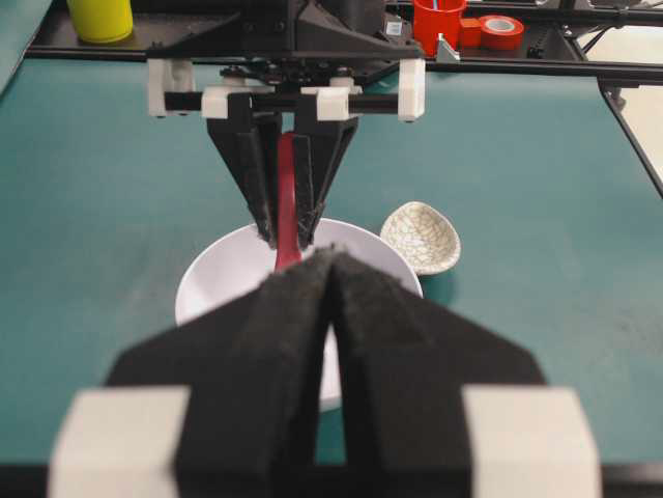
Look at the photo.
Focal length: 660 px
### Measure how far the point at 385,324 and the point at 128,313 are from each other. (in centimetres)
43.6 cm

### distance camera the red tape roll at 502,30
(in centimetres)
85.0 cm

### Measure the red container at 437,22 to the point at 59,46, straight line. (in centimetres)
45.5 cm

